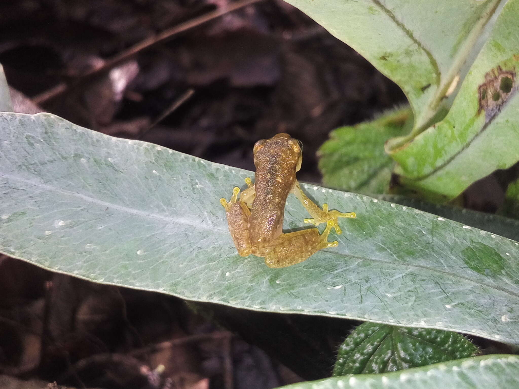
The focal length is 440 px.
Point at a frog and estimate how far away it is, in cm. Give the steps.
Pixel: (271, 204)
Endpoints: (266, 139), (285, 266)
Size in pixels = √((285 - 266)² + (266 - 139)²) = 128 px
Real size ≈ 2.8 cm
Depth = focal length · real size / size in pixels = 440 · 2.8 / 128 = 9.6 cm
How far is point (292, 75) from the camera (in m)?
0.155
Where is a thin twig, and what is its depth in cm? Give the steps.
Pixel: (182, 341)
Endpoints: (130, 352), (230, 333)
Size in pixels = √((230 - 130)² + (352 - 333)²) = 102 px
Real size ≈ 2.7 cm
Depth = focal length · real size / size in pixels = 440 · 2.7 / 102 = 11.6 cm
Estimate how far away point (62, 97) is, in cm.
14.1
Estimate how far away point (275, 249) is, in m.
0.086
